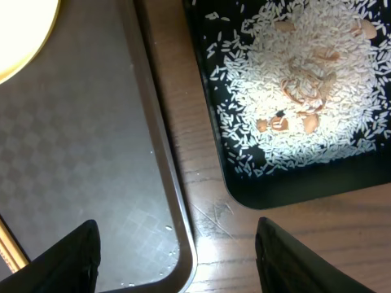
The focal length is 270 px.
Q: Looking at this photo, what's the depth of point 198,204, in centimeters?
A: 23.5 cm.
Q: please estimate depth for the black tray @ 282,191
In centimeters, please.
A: 21.0 cm.
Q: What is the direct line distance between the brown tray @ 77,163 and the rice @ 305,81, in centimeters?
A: 19.6 cm.
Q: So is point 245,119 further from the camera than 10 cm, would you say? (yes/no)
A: Yes.
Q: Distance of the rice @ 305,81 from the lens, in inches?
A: 8.2 in.
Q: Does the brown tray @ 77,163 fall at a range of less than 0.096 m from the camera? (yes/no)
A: No.
